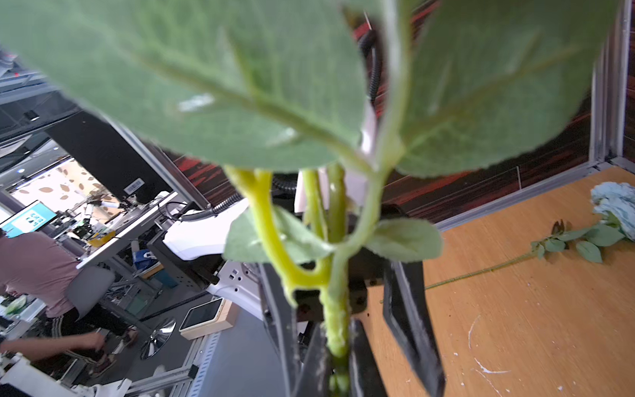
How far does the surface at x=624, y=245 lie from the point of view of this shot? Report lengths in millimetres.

~444 millimetres

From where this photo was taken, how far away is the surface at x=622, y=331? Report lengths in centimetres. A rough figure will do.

~38 centimetres

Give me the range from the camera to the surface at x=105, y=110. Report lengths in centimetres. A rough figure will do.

~5 centimetres

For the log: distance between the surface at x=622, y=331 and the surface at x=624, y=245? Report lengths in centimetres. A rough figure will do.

~16 centimetres

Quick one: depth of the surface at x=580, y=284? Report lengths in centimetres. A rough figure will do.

~44 centimetres

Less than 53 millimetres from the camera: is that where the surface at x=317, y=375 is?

Nope

